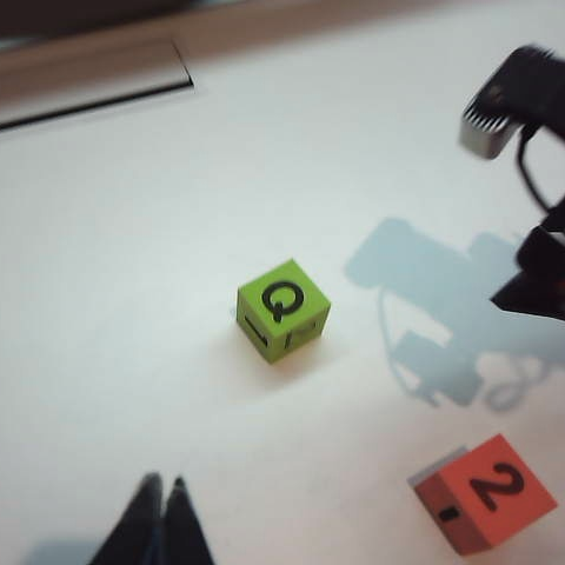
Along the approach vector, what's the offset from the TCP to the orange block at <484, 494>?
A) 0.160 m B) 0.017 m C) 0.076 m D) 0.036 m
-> A)
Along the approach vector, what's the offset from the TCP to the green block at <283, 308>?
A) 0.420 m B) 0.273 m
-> B)
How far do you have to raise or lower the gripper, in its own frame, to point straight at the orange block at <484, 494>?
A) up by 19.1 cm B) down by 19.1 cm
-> B)
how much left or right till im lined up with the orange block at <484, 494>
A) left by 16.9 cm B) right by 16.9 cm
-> B)
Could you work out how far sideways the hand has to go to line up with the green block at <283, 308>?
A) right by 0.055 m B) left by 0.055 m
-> A)
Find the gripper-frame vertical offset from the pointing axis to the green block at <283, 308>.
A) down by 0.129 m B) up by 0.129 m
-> A)
